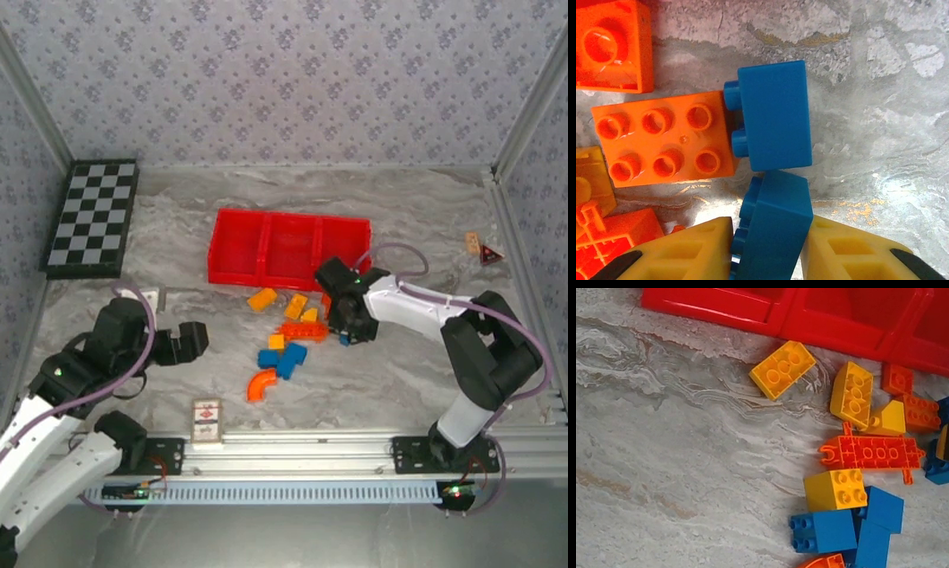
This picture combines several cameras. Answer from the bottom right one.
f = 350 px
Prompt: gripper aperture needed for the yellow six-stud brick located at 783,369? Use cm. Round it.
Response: 3 cm

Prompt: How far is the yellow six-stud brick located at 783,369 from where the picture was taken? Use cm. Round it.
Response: 31 cm

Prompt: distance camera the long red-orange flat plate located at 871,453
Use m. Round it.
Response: 0.32 m

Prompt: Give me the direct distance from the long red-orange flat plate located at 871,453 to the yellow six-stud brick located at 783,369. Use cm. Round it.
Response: 11 cm

